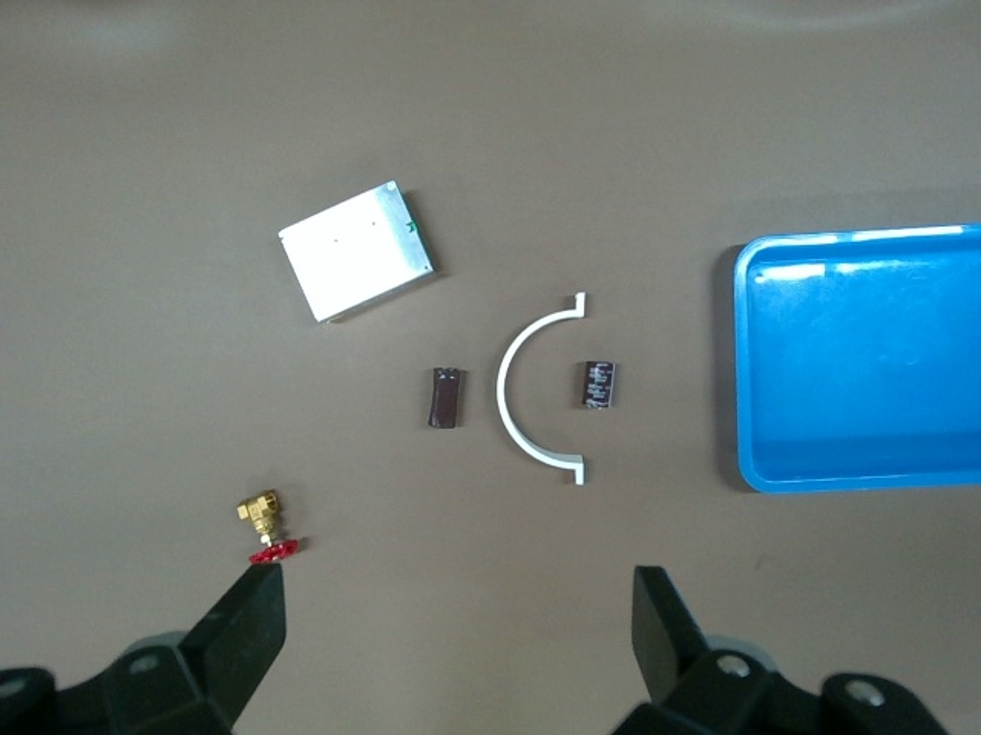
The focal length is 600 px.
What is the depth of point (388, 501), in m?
0.654
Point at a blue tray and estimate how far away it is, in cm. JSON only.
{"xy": [860, 322], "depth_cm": 62.3}
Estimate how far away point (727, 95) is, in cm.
61.3
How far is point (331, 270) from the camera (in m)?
0.598
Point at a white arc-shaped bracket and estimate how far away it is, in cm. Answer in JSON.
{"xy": [560, 460], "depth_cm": 62.1}
